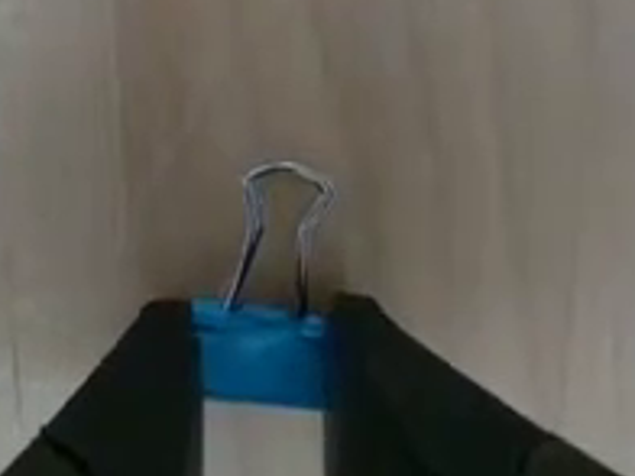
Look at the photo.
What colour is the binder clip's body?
Bright blue
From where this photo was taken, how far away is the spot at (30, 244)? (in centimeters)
Approx. 9.9cm
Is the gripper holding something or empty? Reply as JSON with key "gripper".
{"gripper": "holding something"}
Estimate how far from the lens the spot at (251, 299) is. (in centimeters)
Approx. 10.5cm
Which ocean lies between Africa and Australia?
The Indian Ocean lies between Africa and Australia.
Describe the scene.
Two black gripper fingers reach in from the bottom of the view, with a binder clip between them. Behind them is a plain, pale brownish surface with faint streaks like wood grain. The picture is rather blurry.
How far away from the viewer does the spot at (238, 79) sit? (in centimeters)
Approx. 9.7cm
